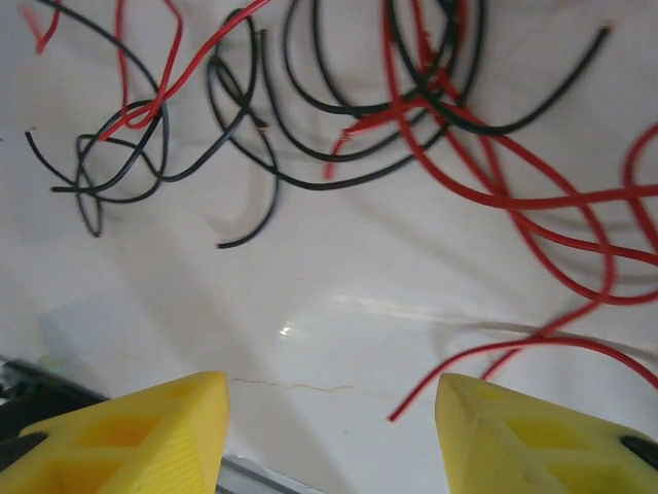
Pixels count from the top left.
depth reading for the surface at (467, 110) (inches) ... 6
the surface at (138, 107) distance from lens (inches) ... 10
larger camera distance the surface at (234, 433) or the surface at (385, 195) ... surface at (234, 433)
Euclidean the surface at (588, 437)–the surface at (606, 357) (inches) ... 4
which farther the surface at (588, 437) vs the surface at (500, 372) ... surface at (500, 372)
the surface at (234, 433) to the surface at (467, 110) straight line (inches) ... 10
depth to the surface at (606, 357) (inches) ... 6
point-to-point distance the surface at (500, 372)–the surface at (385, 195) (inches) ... 4
